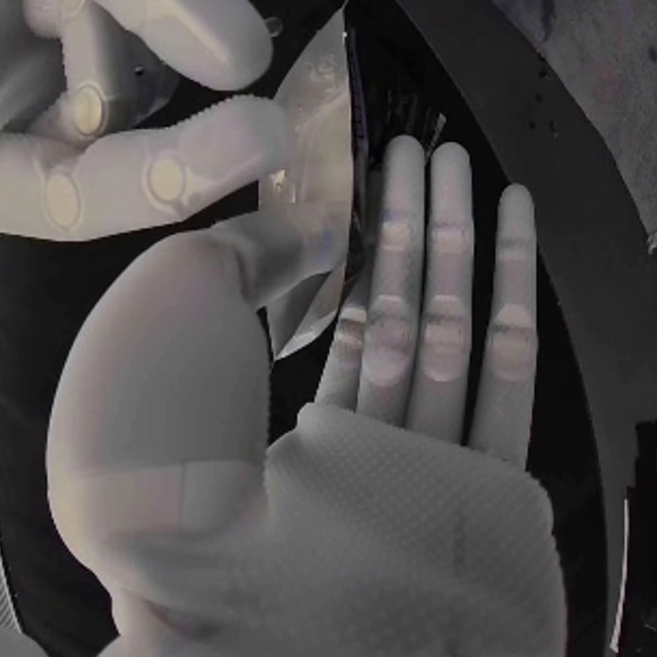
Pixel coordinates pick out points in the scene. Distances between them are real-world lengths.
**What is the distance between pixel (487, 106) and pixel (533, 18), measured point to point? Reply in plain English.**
Somewhere around 0.09 m.

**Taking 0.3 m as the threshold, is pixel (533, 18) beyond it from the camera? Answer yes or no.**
no

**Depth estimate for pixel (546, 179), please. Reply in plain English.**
Estimated at 0.18 m.

